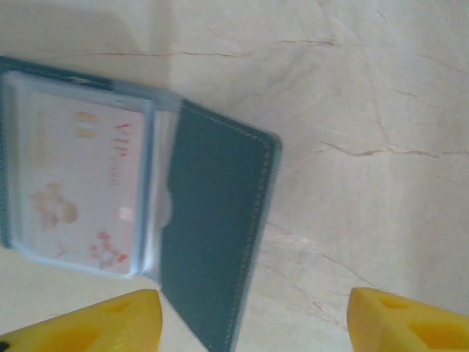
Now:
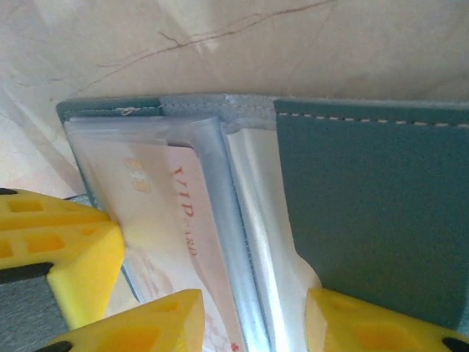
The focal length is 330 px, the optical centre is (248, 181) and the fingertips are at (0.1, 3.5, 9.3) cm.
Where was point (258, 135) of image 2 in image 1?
[170, 116]
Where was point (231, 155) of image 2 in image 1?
[155, 125]
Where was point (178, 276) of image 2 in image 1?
[89, 200]
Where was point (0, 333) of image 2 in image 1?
out of view
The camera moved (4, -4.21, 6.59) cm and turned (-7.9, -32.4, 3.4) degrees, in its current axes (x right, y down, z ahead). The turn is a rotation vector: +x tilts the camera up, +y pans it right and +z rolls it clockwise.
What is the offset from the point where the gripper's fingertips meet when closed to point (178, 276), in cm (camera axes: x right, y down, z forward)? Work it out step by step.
In image 1: (89, 200)
Lens distortion: small
Corrected for the turn = (89, 200) rotated by (7.9, 32.4, -3.4) degrees = (287, 157)
Shift in y = 157 - 276 = -119 px
Pixels from centre = 157 - 181 = -24 px
Depth = (focal length * move down - pixels from centre * move ahead) / shift = (330 * (-4.21) - (-24) * 6.59) / (-119) = (-1389.3 - (-158.16)) / (-119) = -1231.14 / (-119) = 10.3 cm
Right of the camera = (x - centre x) * depth / focal length = (178 - 248) * 10.3 / 330 = -2.2 cm
Down from the camera = (y - centre y) * depth / focal length = (276 - 181) * 10.3 / 330 = 3.0 cm
From the fingertips = (right, down, depth) - fingertips = (-2.2, 3.0, 10.3) - (0.1, 3.5, 9.3) = (-2.3, -0.5, 1.0) cm
Between the fingers? maybe
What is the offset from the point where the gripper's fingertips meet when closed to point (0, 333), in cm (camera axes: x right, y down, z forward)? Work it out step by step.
In image 1: out of view, so can't triangulate
Depth ≈ 8.2 cm
Right of the camera = (x - centre x) * depth / focal length = (0 - 248) * 8.2 / 330 = -6.2 cm
Down from the camera = (y - centre y) * depth / focal length = (333 - 181) * 8.2 / 330 = 3.8 cm
From the fingertips = (right, down, depth) - fingertips = (-6.2, 3.8, 8.2) - (0.1, 3.5, 9.3) = (-6.3, 0.3, -1.1) cm
Between the fingers? no
